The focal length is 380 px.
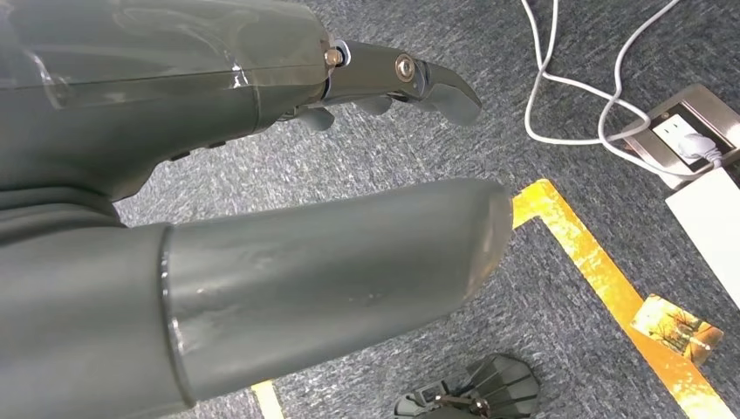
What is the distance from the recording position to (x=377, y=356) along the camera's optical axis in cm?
60.3

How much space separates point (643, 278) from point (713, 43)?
336 mm

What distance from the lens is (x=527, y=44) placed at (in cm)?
60.6

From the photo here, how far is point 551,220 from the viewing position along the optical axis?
542mm

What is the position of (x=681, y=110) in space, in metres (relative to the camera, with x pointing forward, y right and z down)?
(0.502, 0.418, -0.129)

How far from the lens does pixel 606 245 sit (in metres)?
0.51

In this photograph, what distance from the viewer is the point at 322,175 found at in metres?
0.71

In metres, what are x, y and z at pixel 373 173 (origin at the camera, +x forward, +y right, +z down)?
(0.668, 0.004, -0.059)

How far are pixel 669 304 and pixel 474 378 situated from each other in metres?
0.27

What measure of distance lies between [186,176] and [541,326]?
0.76 meters

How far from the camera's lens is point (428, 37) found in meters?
0.68

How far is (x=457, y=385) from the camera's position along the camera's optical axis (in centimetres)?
54.9

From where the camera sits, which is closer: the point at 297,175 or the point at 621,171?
the point at 621,171

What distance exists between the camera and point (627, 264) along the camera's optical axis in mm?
496

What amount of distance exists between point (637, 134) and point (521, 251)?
0.738ft

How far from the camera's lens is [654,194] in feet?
1.64

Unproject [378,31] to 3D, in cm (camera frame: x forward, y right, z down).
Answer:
(72.4, 1.5, -33.7)

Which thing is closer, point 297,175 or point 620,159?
point 620,159

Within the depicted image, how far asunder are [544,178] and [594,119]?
0.11 metres

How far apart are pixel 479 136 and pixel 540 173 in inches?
4.37
